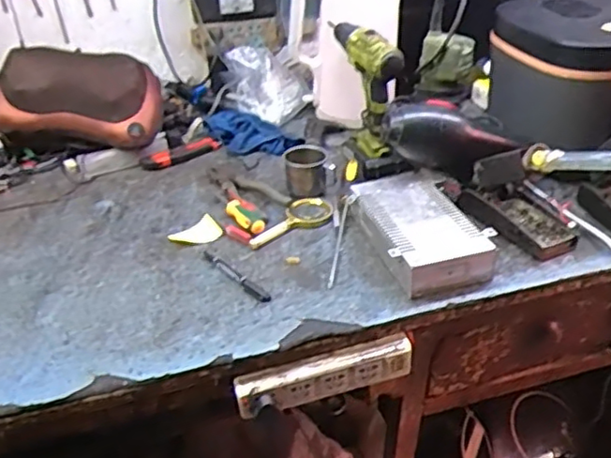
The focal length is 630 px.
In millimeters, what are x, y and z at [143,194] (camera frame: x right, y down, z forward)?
(-267, -56, 1047)

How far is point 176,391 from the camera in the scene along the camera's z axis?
0.73 m

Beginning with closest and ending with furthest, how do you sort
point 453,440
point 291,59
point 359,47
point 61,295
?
point 61,295
point 359,47
point 453,440
point 291,59

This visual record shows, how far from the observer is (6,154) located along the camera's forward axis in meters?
1.10

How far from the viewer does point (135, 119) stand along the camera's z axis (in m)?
1.07

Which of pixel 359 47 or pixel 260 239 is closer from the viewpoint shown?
pixel 260 239

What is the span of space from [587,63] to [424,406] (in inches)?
22.57

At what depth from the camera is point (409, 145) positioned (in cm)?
94.9

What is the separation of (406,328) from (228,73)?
2.224 feet

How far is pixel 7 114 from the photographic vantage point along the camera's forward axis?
104.1 centimetres

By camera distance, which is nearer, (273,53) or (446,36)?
(446,36)

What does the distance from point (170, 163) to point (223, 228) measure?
260 millimetres

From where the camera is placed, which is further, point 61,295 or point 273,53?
point 273,53

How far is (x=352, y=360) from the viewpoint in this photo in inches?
29.70

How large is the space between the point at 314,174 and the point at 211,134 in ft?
0.90

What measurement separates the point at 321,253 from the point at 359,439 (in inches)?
20.15

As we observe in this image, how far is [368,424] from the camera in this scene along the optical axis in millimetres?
1231

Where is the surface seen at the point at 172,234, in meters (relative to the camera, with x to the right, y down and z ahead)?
(-0.196, 0.008, 0.936)

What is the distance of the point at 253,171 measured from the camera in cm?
111.5

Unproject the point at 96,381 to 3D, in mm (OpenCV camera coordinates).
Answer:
(-229, 166, 692)

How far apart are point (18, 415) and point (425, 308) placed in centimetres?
47.4

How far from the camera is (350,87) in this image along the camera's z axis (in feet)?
4.16

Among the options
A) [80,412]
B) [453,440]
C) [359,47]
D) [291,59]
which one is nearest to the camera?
[80,412]
